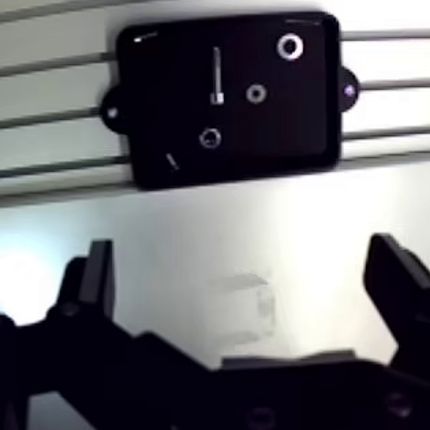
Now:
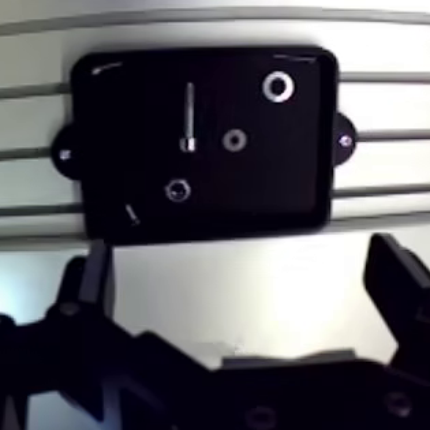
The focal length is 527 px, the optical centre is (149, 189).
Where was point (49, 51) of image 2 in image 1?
[94, 25]
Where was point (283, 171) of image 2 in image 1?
[298, 118]
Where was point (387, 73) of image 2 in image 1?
[382, 31]
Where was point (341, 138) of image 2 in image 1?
[346, 89]
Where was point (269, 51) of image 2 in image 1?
[281, 17]
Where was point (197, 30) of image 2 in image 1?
[219, 2]
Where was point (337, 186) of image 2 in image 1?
[345, 130]
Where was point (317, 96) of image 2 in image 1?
[323, 53]
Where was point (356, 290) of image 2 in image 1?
[368, 222]
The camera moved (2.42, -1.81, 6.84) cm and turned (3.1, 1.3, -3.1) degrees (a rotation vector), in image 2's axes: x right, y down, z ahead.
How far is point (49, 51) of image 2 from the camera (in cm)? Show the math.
Same point in image 1: (94, 25)
Lens distortion: too large to triangulate
Depth by eye ≈ 38.1 cm
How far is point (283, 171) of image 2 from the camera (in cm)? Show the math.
Same point in image 1: (298, 118)
Lens distortion: too large to triangulate
Depth by eye ≈ 41.3 cm
